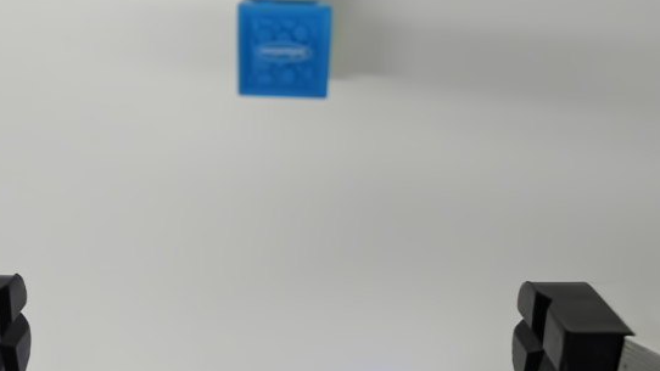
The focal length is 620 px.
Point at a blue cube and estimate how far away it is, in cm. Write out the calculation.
Pixel: (284, 33)
Edge pixels: (239, 48), (329, 48)
Apparent span = 329 - 239 = 90 px
Actual span: about 5.2 cm
Depth = focal length * actual span / apparent span = 620 * 5.2 / 90 = 35.8 cm
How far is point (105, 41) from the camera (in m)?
0.458
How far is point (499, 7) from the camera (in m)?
0.449
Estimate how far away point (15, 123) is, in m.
0.477
